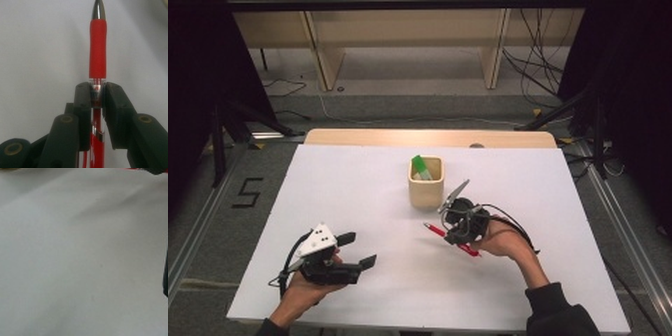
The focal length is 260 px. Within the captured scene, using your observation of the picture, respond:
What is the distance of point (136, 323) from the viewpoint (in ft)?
0.61

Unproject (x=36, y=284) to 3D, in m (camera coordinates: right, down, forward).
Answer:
(-0.035, 0.023, 0.186)

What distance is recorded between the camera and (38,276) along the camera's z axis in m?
0.19

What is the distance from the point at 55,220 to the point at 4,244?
0.05 m

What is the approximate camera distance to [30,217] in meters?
0.23

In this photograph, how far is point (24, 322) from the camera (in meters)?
0.17

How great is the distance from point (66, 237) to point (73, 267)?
0.103 feet

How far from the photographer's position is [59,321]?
173mm

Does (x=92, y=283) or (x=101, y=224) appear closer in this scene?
(x=92, y=283)

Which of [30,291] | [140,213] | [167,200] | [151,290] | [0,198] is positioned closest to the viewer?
[30,291]

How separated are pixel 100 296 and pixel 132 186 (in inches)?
6.07

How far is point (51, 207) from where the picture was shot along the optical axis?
0.24 meters

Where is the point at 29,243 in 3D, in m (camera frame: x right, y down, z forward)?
(-0.045, -0.007, 0.209)

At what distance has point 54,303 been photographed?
0.590 ft

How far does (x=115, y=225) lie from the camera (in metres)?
0.25

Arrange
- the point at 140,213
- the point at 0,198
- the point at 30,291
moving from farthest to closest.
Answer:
1. the point at 140,213
2. the point at 0,198
3. the point at 30,291

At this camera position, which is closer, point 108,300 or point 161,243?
point 108,300

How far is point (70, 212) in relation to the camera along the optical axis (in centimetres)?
24.4

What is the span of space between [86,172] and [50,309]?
0.588 ft

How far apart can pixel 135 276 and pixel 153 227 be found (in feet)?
0.22

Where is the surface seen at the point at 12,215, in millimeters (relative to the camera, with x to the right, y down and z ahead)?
(-64, -33, 225)

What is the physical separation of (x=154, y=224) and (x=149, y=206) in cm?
2.7

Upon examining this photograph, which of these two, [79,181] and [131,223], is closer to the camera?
[131,223]
